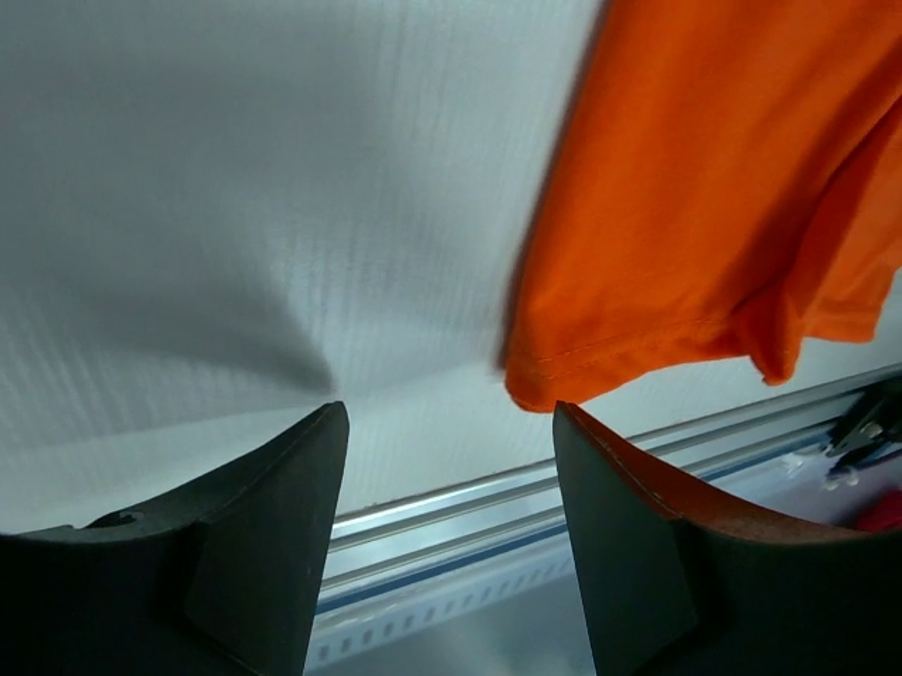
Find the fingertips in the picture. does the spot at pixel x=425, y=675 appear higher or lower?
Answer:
Lower
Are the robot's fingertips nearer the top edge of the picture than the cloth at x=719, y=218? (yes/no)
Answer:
No
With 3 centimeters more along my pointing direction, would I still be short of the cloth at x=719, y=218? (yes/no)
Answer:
Yes
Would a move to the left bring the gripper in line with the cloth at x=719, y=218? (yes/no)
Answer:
No
